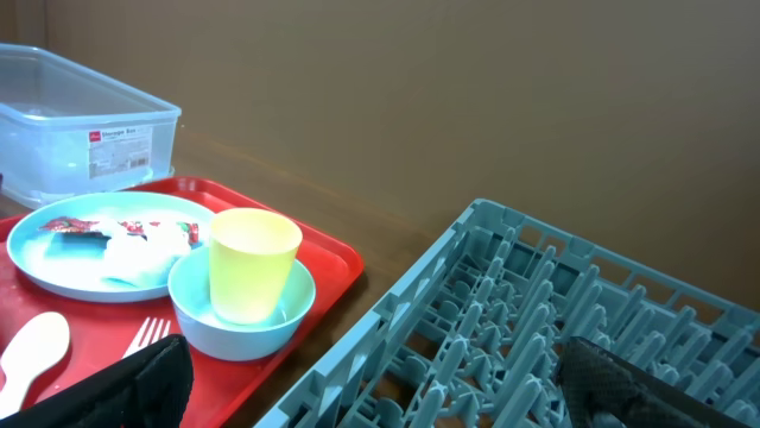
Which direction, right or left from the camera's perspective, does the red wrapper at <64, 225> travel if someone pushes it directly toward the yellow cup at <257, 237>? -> right
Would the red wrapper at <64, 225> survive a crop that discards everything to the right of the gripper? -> yes
